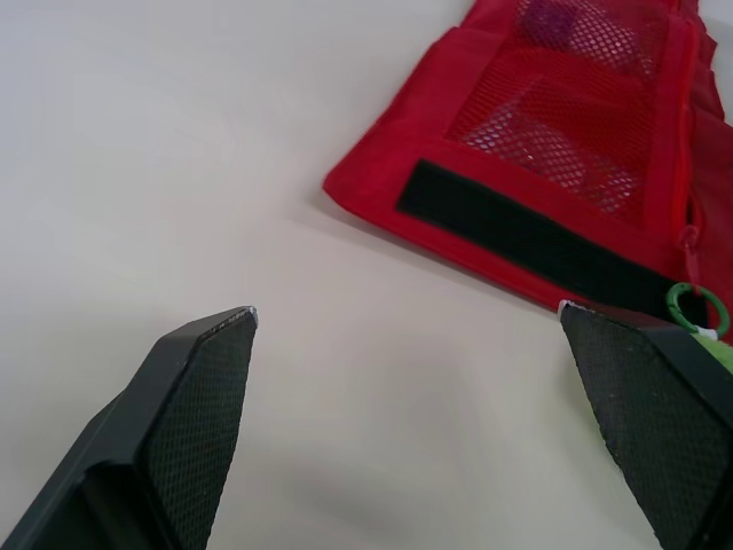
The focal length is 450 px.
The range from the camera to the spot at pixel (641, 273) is 16.9 cm.
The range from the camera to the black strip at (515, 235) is 16.9 cm.
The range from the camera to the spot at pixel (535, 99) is 22.3 cm.
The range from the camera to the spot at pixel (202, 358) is 7.1 cm.
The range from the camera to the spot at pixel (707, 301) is 16.2 cm.
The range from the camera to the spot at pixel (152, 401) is 6.2 cm.
